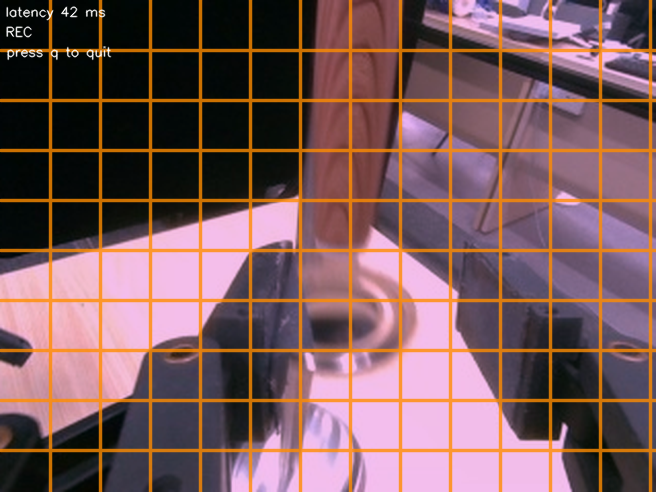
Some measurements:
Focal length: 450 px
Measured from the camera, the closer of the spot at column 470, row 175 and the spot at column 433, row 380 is the spot at column 433, row 380.
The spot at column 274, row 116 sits 40.8 inches from the camera.
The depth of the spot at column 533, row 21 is 73.5 inches.
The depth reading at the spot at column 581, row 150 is 62.9 inches.
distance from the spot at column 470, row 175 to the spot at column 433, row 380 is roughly 90.4 inches
